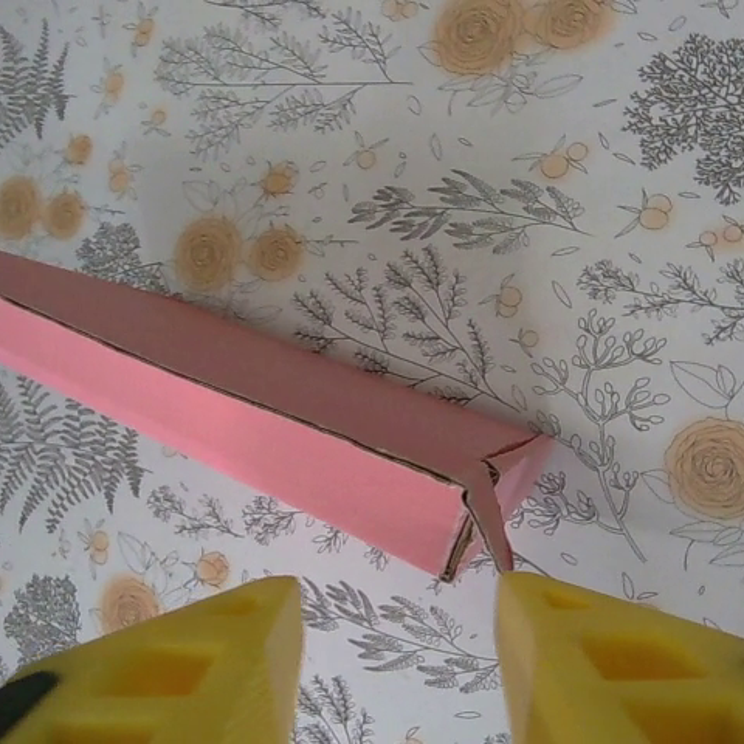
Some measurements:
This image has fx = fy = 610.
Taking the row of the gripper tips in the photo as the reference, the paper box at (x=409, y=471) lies above it.
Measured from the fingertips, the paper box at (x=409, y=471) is 1.6 inches away.
